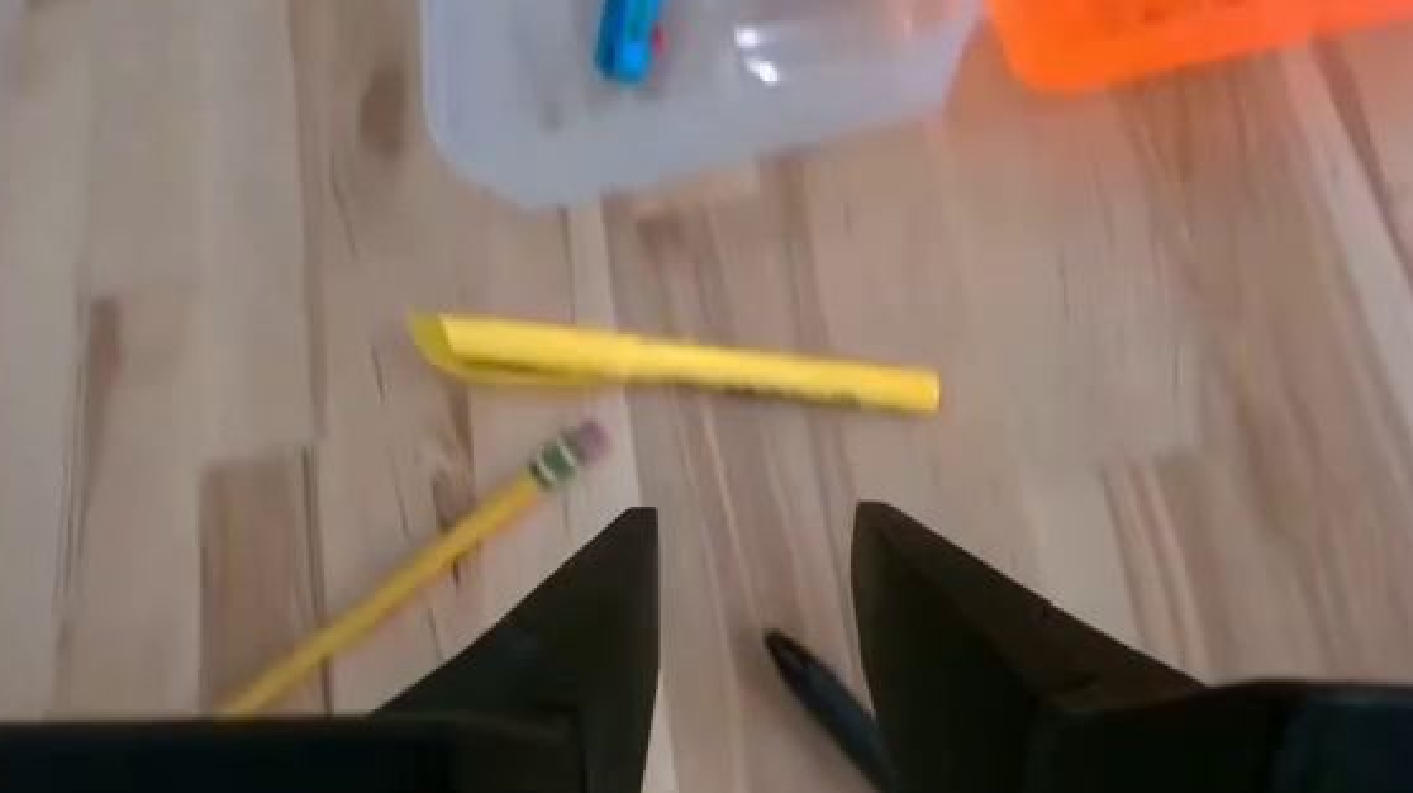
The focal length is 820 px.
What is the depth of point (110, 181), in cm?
27.8
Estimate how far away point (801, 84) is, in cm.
18.2
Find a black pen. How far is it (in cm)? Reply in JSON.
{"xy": [824, 697], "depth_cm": 17.8}
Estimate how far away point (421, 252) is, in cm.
23.9
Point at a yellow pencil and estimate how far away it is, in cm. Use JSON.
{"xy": [576, 447], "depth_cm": 20.8}
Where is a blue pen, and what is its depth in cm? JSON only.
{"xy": [626, 31], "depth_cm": 21.9}
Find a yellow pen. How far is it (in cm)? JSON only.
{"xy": [502, 353], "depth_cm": 21.4}
